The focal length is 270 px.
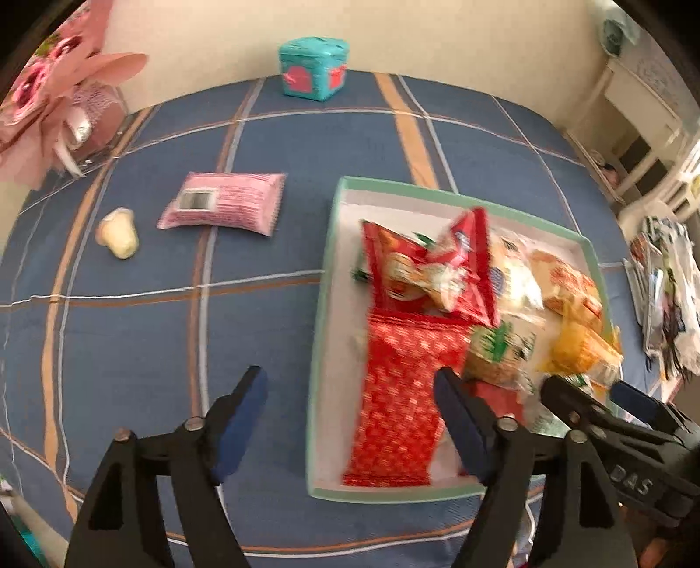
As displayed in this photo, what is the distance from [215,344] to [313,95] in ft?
1.090

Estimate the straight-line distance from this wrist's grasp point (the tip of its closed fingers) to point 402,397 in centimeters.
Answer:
3.8

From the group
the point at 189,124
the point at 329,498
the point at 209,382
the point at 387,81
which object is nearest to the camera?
the point at 329,498

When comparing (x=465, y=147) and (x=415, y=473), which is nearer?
(x=415, y=473)

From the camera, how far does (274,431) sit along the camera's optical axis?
16.3 cm

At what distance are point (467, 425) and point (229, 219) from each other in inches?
8.26

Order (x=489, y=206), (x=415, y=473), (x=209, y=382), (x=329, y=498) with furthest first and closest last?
1. (x=489, y=206)
2. (x=209, y=382)
3. (x=415, y=473)
4. (x=329, y=498)

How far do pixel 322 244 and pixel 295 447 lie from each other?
15.4cm

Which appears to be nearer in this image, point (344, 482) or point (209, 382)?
point (344, 482)

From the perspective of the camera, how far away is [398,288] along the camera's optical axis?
0.151 metres

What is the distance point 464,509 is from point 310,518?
0.373 feet

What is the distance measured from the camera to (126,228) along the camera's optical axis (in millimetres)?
182

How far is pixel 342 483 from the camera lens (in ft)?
0.488

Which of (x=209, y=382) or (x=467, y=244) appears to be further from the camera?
(x=209, y=382)

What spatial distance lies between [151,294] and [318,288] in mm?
149

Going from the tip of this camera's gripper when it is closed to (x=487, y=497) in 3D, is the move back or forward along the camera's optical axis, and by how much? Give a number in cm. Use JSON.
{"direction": "back", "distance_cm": 8.4}

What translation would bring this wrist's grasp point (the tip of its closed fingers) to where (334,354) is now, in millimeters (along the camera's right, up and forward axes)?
(-9, -2, 51)

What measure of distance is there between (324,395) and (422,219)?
16.7cm

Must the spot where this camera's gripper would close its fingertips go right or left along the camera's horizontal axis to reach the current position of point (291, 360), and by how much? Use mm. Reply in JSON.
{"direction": "left", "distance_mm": 40}

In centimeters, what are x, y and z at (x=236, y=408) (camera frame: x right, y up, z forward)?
(-3.7, -3.6, 7.8)

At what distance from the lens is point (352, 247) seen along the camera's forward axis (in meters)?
0.210

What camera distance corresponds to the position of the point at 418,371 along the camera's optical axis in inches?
5.56

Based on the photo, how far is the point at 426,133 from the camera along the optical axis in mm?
276

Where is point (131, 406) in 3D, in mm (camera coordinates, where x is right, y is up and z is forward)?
(-178, -87, 153)

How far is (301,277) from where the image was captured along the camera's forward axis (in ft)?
0.663

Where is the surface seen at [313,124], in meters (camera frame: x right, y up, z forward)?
(-0.042, 0.206, 0.265)

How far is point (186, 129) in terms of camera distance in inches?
10.17
